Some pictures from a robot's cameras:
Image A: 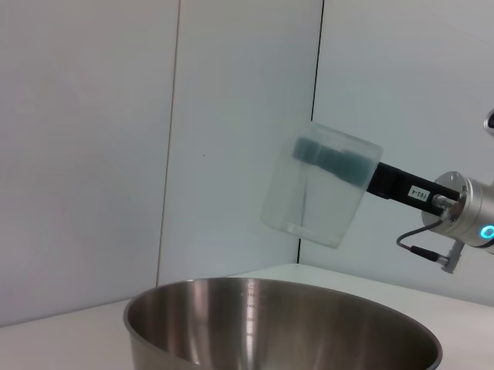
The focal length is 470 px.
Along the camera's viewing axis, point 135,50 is six hundred eleven millimetres out.
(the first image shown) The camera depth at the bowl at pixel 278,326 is four hundred twenty-seven millimetres.
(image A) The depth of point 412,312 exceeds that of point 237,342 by two hundred eighty-six millimetres.
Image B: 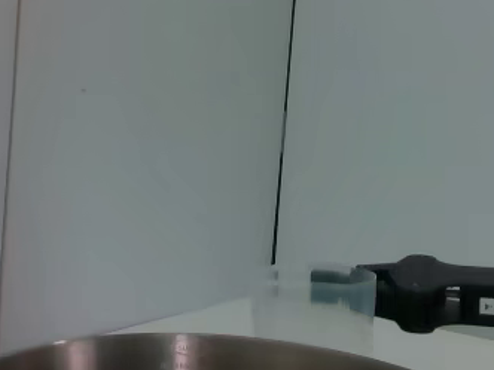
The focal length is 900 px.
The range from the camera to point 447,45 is eight hundred ninety-eight millimetres.
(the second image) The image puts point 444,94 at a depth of nine hundred two millimetres.
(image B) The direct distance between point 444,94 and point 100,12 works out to three hundred sixty-four millimetres.
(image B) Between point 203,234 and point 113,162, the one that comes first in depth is point 113,162.
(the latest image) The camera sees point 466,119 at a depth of eight hundred ninety-one millimetres.
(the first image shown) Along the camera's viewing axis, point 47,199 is five hundred thirty-six millimetres out.
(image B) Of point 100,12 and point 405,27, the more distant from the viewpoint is point 405,27.
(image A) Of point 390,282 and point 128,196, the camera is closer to point 128,196.
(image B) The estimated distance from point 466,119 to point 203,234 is two hundred seventy-eight millimetres.
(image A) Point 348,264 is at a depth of nine hundred thirty-seven millimetres.
